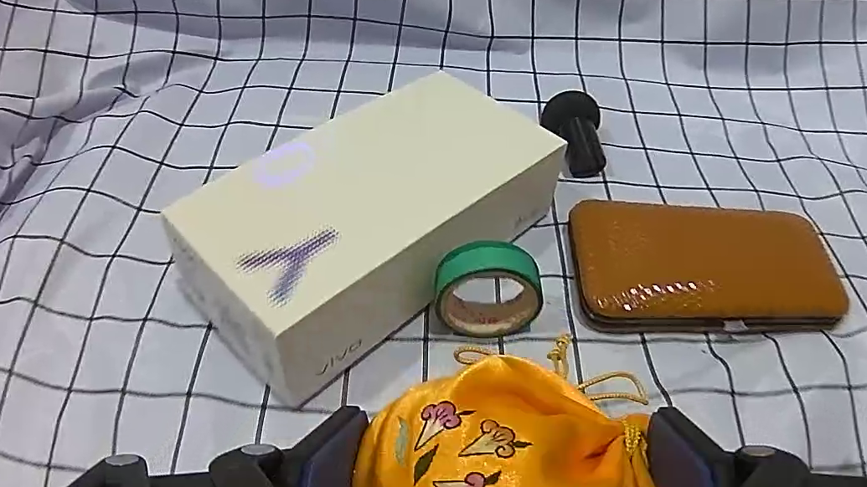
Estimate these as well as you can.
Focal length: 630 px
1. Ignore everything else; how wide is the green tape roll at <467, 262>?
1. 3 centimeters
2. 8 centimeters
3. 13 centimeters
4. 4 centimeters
4. 4 centimeters
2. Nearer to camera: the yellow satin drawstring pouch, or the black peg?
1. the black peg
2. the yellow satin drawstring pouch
2. the yellow satin drawstring pouch
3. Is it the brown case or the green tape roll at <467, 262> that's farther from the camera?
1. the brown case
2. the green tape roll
1. the brown case
